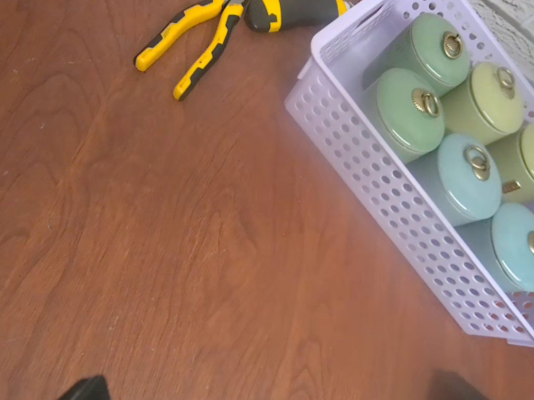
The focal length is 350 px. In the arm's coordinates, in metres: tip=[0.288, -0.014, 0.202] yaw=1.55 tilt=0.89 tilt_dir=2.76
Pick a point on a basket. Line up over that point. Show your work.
Basket: at (521, 317)
Where the gripper would land: (169, 343)
Error right in the picture ≈ 0.302 m
Error up in the picture ≈ 0.017 m
Picture right, in the arm's axes = (cos(yaw), sin(yaw)) = (cos(1.55), sin(1.55)) = (0.021, 1.000)
Picture up, in the arm's axes = (-sin(yaw), cos(yaw)) = (-1.000, 0.021)
Move = error right · picture right + error up · picture up = 0.302 · (0.021, 1.000) + 0.017 · (-1.000, 0.021) = (-0.011, 0.302) m
New position = tip + move = (0.288, -0.014) + (-0.011, 0.302) = (0.277, 0.288) m
Distance to move = √((-0.011)² + 0.302²) = 0.302 m
Lined up to begin with (within 0.02 m)? 0.302 ≥ 0.02, so no
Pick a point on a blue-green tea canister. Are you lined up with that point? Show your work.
Blue-green tea canister: at (428, 49)
Where the gripper would land: (169, 343)
Error right in the picture ≈ 0.219 m
Error up in the picture ≈ 0.259 m
Picture right, in the arm's axes = (cos(yaw), sin(yaw)) = (cos(1.55), sin(1.55)) = (0.021, 1.000)
Picture up, in the arm's axes = (-sin(yaw), cos(yaw)) = (-1.000, 0.021)
Move = error right · picture right + error up · picture up = 0.219 · (0.021, 1.000) + 0.259 · (-1.000, 0.021) = (-0.254, 0.224) m
New position = tip + move = (0.288, -0.014) + (-0.254, 0.224) = (0.034, 0.210) m
Distance to move = √((-0.254)² + 0.224²) = 0.339 m
Lined up (within 0.02 m)? 0.339 ≥ 0.02, so no
